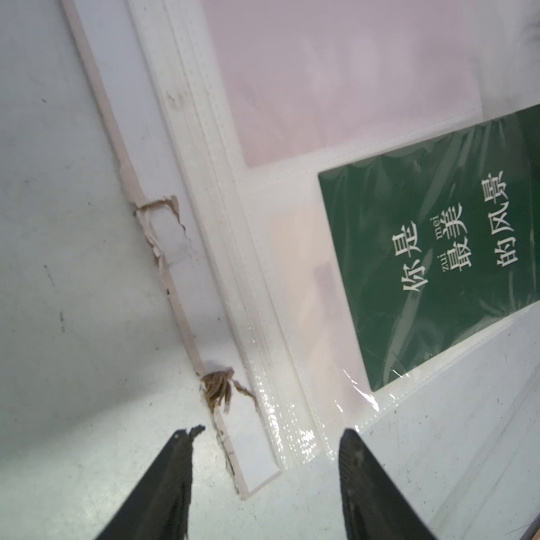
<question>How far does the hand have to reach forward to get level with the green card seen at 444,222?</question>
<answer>8.5 cm</answer>
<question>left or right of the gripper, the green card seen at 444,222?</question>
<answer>right</answer>
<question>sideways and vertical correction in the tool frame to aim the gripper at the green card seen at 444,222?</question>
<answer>right by 9.5 cm, up by 3.9 cm</answer>
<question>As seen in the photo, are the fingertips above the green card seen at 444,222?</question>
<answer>no</answer>
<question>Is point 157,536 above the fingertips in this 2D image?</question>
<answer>no</answer>
